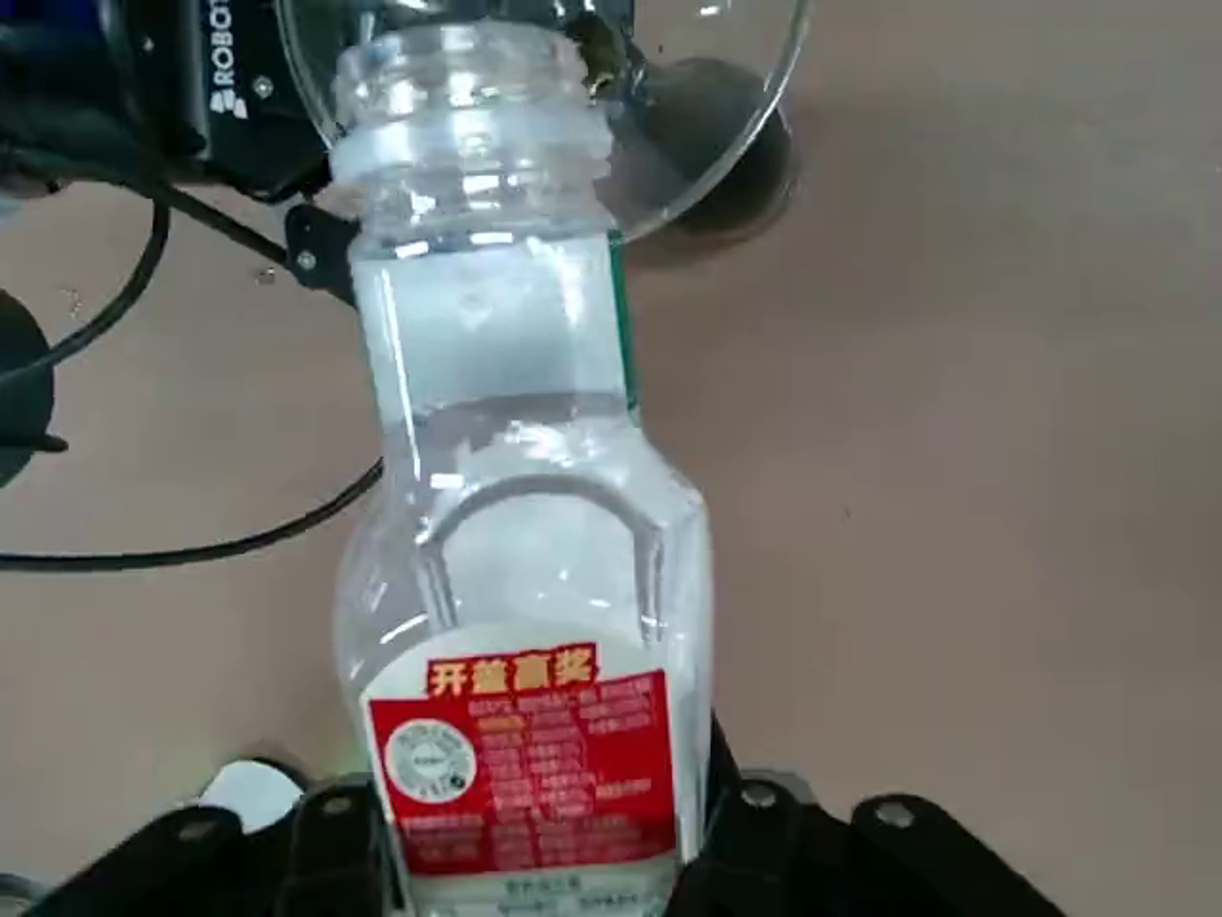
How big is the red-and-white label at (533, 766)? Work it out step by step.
Physical size ≈ 4.1 cm
Opposite edges: (382, 785), (668, 751)
Size in the image = √((668 − 382)² + (785 − 751)²) = 288 px
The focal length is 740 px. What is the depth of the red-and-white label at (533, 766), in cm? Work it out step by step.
Distance = focal length × physical size ÷ size in the image = 740 × 4.1 ÷ 288 = 10.5 cm
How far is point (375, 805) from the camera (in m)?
0.104
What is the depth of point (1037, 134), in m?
0.439
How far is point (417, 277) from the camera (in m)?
0.103
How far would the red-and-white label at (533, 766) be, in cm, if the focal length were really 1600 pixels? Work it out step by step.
Distance = focal length × physical size ÷ size in the image = 1600 × 4.1 ÷ 288 = 22.8 cm
